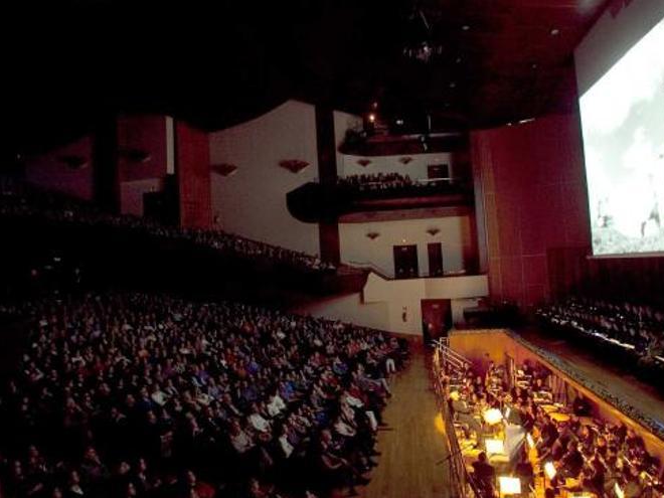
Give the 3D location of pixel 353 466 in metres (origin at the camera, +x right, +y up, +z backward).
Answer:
(0.27, -2.70, -6.49)

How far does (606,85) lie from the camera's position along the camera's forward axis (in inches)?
354

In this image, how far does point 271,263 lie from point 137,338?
257 inches

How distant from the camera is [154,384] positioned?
727 cm

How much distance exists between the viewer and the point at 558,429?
6928 mm

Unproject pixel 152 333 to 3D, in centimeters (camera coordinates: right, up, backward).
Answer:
(-359, -169, -1043)

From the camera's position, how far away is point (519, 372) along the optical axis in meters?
10.1

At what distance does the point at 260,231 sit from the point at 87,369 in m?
12.0

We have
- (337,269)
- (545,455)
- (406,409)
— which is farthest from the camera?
(337,269)

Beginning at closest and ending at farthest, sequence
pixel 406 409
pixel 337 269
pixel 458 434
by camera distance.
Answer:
pixel 458 434, pixel 406 409, pixel 337 269

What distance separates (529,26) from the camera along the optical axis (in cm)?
926

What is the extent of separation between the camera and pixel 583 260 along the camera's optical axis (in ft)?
44.6

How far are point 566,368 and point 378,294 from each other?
9.52m

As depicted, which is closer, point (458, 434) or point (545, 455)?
point (545, 455)

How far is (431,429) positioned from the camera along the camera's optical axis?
8111 mm

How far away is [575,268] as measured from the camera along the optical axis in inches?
539

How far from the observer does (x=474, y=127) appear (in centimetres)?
1569

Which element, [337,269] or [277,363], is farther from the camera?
[337,269]

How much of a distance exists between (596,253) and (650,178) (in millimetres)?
3120

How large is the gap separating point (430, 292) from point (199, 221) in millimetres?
8385

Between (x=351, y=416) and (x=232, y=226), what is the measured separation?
13.1 m

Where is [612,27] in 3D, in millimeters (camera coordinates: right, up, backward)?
(4616, 3647, -8636)

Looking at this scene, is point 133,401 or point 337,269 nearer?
point 133,401
